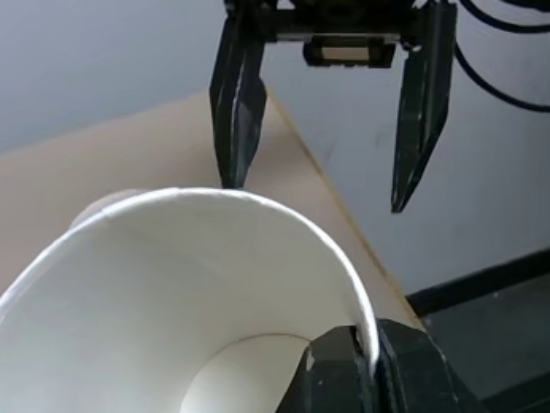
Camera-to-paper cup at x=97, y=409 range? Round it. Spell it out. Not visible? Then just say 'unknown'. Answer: Thirteen centimetres.
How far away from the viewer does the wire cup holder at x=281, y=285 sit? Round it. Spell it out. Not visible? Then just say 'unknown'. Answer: unknown
